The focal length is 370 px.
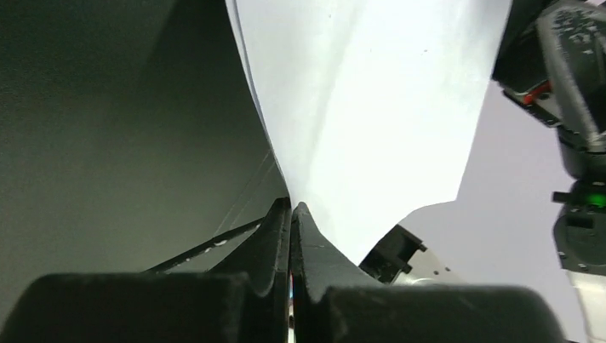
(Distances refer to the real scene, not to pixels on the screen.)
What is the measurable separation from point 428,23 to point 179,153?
0.149m

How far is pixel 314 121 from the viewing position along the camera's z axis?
17.2 cm

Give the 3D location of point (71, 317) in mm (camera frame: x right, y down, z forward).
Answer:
(-20, 12, 30)

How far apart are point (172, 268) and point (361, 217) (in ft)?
0.484

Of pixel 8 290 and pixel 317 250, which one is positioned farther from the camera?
pixel 8 290

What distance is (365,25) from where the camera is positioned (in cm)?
17.0

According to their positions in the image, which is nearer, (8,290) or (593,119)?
(8,290)

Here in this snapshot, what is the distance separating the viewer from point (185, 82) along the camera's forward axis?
140mm

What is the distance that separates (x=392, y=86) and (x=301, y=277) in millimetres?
154

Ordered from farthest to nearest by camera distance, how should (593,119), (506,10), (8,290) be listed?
(506,10) > (593,119) > (8,290)

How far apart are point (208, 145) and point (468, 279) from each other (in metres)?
0.790

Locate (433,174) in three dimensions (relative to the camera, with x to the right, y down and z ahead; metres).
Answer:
(0.098, 0.002, 0.279)

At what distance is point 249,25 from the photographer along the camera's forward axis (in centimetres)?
13.3

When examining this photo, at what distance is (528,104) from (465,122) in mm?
42

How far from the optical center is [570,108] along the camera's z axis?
206 millimetres

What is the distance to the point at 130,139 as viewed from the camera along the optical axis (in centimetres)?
13.9

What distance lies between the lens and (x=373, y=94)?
196 mm

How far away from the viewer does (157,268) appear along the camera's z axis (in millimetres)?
253

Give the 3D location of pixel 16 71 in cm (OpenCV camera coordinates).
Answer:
(-7.3, -2.5, 8.9)

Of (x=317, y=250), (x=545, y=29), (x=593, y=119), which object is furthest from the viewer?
(x=593, y=119)

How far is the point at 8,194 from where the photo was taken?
0.114 meters

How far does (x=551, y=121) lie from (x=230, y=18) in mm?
227
